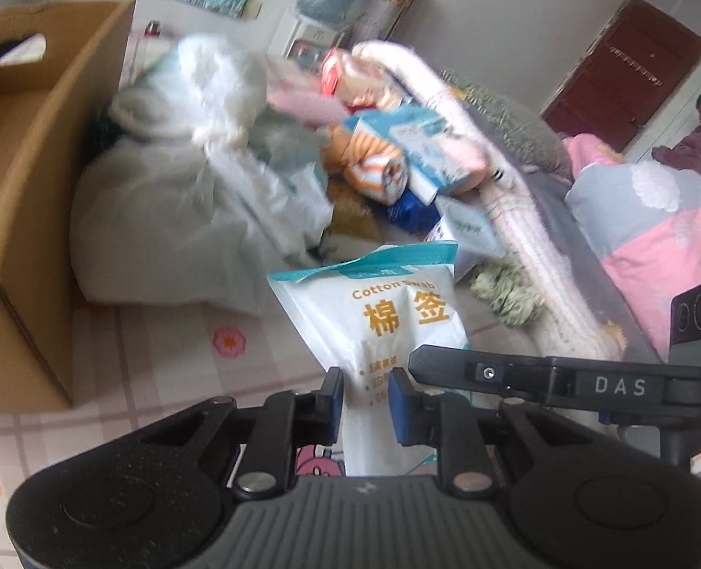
How far from the camera would you say the orange striped roll is?
12.8 inches
Find a white plastic bag. Give the pixel, then the depth in inches.
column 191, row 187, 7.2 inches
Tell me the distance from the viewpoint to the surface at column 435, row 53.
74.0 inches
